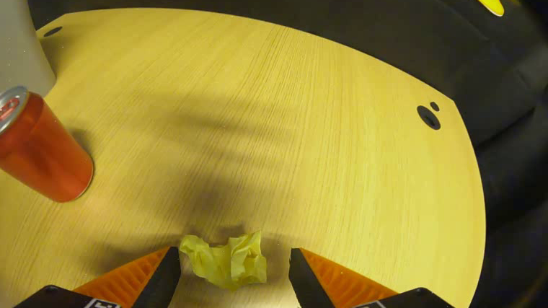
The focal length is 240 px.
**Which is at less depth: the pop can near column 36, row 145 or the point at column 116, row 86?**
That's the pop can near column 36, row 145.

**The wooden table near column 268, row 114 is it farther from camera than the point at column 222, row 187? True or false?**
true

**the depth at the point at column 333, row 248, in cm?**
It's 17.9 centimeters away.

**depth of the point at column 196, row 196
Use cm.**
It's 17.3 centimeters away.

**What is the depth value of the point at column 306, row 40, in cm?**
Estimated at 39.4 centimeters.

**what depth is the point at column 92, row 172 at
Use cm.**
About 15.2 centimeters from the camera.

